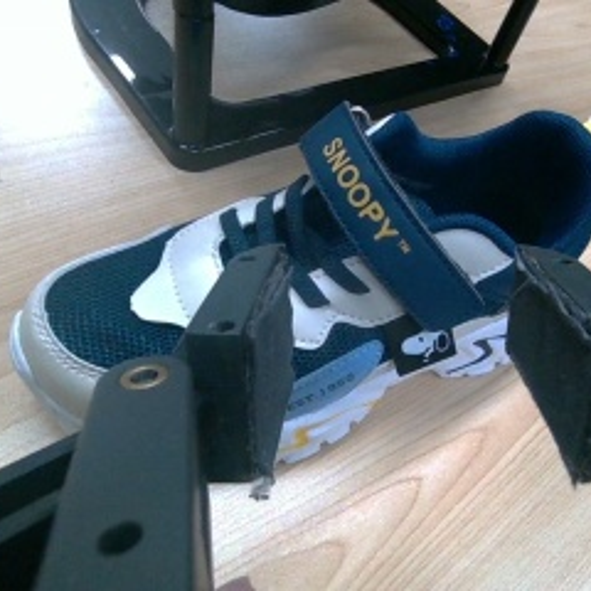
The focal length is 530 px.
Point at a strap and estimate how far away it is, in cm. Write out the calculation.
Pixel: (419, 274)
Opposite edges: (316, 125), (454, 323)
Span in the image = √((454 − 316)² + (323 − 125)²) = 241 px
True span ≈ 7.7 cm
Depth = focal length × true span / span in the image = 530 × 7.7 / 241 = 16.9 cm
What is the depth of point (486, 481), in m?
0.22
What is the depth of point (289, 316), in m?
0.10
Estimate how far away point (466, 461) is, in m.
0.22
